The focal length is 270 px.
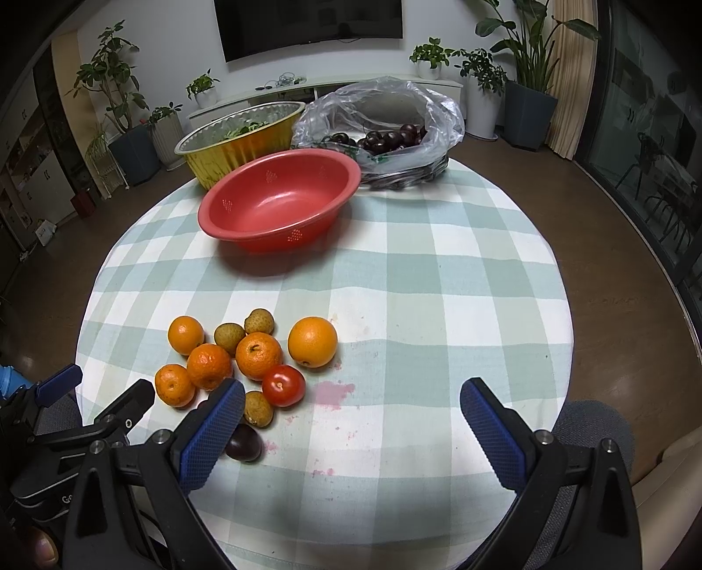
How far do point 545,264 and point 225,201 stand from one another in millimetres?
406

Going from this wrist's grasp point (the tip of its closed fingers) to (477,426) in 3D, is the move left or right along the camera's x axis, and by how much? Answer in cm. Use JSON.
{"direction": "right", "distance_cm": 4.7}

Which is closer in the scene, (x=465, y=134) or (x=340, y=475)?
(x=340, y=475)

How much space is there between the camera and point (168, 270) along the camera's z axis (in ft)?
0.96

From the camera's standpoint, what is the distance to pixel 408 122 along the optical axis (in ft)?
1.23

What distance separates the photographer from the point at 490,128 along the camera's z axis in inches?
58.57

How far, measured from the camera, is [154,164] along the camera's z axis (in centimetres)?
165.5

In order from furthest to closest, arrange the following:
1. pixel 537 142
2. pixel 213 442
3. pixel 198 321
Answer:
pixel 537 142, pixel 198 321, pixel 213 442

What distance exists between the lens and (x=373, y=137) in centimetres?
37.9

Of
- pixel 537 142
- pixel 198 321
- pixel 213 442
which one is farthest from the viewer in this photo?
pixel 537 142

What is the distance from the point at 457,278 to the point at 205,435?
0.812ft

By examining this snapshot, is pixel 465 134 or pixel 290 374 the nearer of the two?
pixel 290 374

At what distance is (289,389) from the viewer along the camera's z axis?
0.17 metres

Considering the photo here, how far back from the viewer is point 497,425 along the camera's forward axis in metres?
0.07

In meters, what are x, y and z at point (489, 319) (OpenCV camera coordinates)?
(0.126, 0.014, 0.223)

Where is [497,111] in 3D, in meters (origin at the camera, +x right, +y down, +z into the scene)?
(1.077, -1.427, 1.381)

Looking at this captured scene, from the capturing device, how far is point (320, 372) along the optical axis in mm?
207

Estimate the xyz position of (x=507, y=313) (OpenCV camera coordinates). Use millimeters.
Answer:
(148, 8, 225)

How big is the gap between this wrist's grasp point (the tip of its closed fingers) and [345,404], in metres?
0.07

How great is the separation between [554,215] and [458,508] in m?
1.48

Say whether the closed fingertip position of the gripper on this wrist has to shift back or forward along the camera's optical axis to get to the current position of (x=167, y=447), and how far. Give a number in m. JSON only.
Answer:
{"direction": "back", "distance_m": 0.073}

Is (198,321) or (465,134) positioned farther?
(465,134)

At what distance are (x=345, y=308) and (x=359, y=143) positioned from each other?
33.3 centimetres

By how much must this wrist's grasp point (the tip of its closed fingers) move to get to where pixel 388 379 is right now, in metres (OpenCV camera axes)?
(0.027, 0.020, 0.070)

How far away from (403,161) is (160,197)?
1912 millimetres

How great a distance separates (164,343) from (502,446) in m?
0.29

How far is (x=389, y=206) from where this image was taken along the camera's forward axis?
0.33 meters
